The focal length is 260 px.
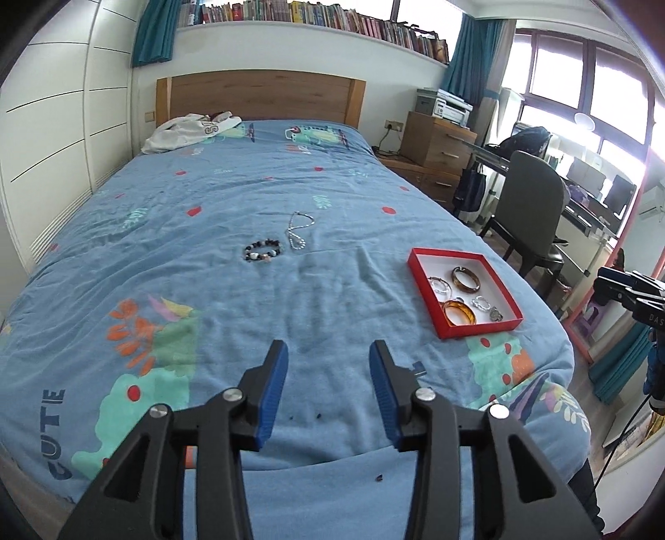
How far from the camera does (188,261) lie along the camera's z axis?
41.7cm

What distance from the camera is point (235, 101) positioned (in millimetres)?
1384

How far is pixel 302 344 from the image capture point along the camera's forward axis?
345mm

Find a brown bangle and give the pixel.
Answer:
(465, 278)

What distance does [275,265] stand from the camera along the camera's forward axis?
45.1cm

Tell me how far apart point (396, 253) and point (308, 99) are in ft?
5.290

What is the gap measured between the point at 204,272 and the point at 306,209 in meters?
0.324

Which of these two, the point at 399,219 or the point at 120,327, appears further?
the point at 399,219

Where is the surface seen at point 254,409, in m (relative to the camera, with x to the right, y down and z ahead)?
(-0.023, 0.040, 0.069)

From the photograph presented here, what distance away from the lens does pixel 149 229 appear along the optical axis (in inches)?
18.67

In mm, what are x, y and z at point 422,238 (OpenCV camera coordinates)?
(244, -107, 624)

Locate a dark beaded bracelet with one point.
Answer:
[263, 250]

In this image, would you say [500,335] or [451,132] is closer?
[500,335]

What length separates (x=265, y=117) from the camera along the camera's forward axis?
5.004 feet

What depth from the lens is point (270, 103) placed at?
146.5cm

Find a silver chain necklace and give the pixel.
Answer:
[290,229]

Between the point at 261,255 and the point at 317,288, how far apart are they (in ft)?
0.420

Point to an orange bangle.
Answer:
(459, 312)

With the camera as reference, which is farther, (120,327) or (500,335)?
(500,335)

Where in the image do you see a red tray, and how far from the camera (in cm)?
(416,266), 48.8 cm

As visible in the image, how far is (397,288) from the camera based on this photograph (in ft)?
1.474

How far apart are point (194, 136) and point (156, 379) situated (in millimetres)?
1384
